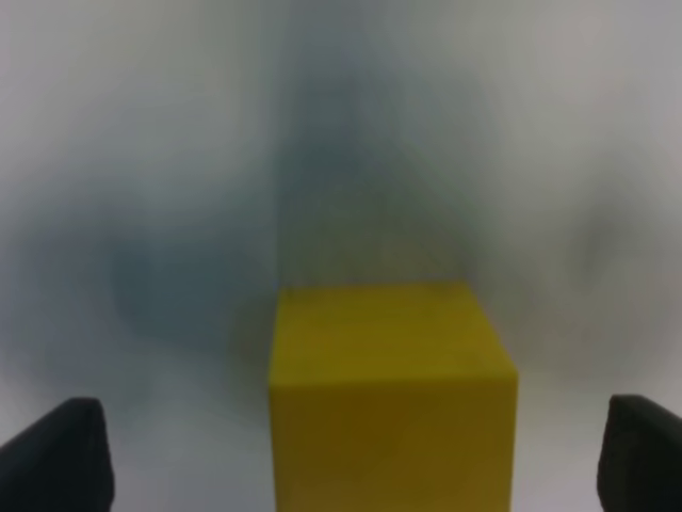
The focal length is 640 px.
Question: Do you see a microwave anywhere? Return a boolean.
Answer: False

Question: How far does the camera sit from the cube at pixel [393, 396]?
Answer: 10.4 cm

